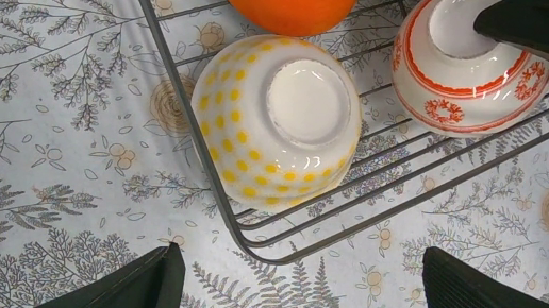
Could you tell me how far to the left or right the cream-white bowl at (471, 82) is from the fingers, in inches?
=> 4.2 inches to the right
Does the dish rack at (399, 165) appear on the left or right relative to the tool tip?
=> right
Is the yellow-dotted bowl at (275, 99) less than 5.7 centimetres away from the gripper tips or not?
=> no
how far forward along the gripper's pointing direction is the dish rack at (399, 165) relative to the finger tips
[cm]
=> approx. 18.1 centimetres
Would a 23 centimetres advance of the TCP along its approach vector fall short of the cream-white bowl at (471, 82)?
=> no
